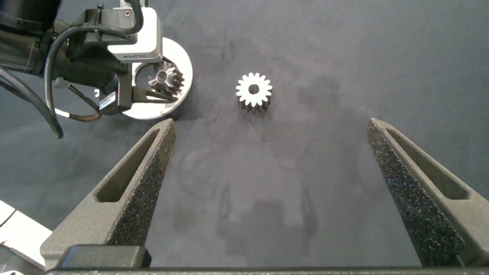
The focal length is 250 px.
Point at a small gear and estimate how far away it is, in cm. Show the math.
Location: (254, 94)
Endpoints: (236, 92), (270, 92)
Span in the image = 270 - 236 = 34 px
Real span ≈ 4.7 cm
Distance from the camera = focal length * real span / span in the image = 250 * 4.7 / 34 = 34.6 cm
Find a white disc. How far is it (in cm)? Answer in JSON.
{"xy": [143, 111], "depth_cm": 37.1}
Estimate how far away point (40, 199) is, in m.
0.361
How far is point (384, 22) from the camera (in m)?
0.386
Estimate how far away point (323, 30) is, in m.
0.389
